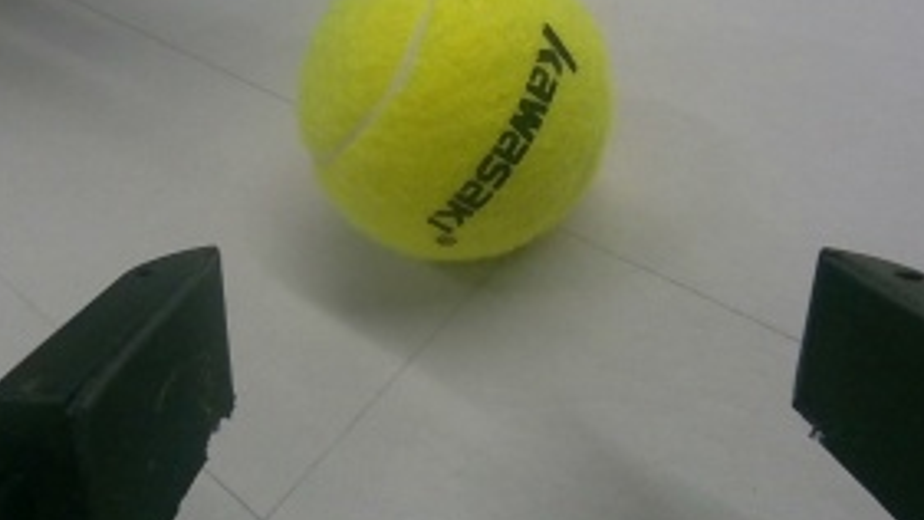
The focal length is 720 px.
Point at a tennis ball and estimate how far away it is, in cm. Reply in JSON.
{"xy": [455, 100], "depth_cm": 12.6}
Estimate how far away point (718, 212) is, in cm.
17.1
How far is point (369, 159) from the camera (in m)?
0.13
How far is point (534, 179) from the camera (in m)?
0.14
